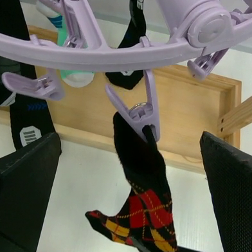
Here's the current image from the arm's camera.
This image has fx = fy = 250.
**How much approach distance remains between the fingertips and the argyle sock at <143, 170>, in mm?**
Approx. 20 millimetres.

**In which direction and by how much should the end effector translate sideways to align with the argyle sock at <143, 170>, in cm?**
Right by 1.5 centimetres.

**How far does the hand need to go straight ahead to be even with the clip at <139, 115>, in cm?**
Approx. 3.9 centimetres.

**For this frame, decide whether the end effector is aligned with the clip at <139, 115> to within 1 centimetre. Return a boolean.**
False

